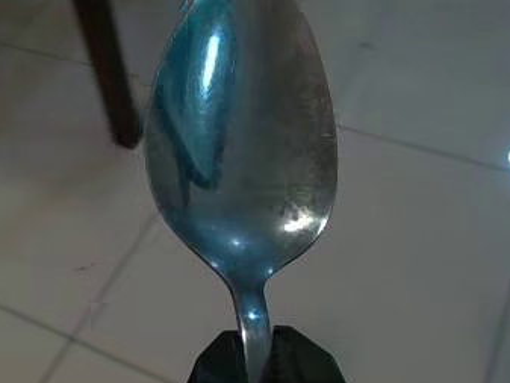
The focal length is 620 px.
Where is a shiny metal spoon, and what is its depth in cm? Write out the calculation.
Position in the image: (239, 135)
Opposite edges: (155, 195), (337, 175)
Size in the image = √((337 − 155)² + (195 − 175)²) = 183 px
Actual size ≈ 3.9 cm
Distance = focal length × actual size / size in the image = 620 × 3.9 / 183 = 13.2 cm
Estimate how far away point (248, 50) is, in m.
0.125
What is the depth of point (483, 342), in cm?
84.0
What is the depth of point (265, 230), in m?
0.123
